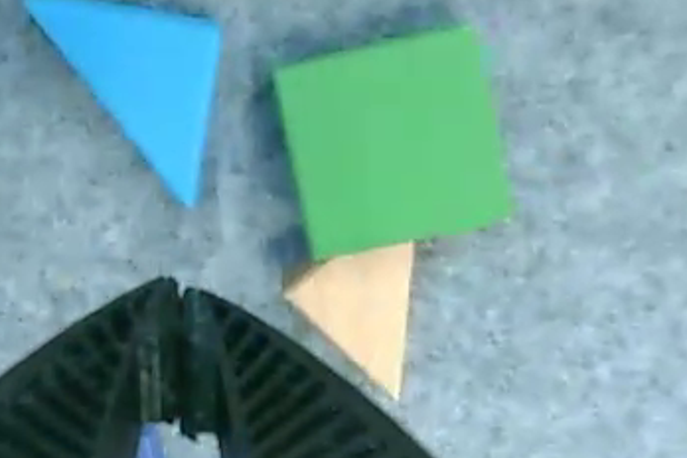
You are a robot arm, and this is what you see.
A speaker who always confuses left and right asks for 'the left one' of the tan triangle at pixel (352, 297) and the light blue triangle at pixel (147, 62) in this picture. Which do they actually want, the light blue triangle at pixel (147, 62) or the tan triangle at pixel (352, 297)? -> the tan triangle
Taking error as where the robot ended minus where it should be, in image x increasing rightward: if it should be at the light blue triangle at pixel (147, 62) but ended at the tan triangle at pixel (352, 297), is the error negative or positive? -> positive
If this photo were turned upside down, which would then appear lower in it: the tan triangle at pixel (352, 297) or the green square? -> the green square
